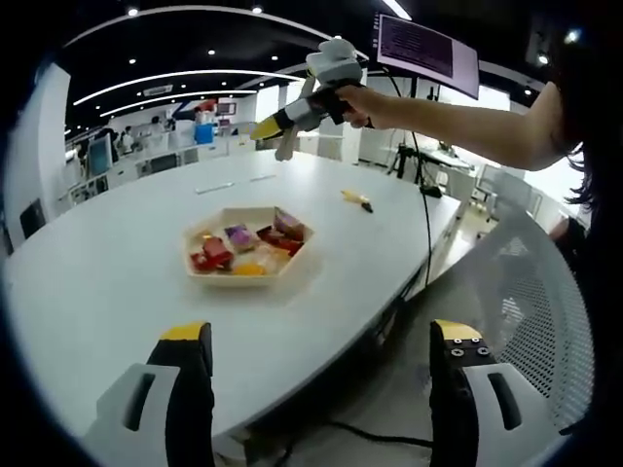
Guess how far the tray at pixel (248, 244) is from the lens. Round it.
Depth: 30 centimeters.

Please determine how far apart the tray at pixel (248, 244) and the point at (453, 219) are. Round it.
59 centimeters or so.

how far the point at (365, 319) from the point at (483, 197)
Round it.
approx 451 centimeters

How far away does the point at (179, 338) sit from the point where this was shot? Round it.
Around 8 centimeters.

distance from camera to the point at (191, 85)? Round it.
Maybe 427 centimeters.

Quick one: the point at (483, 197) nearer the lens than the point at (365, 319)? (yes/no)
No.

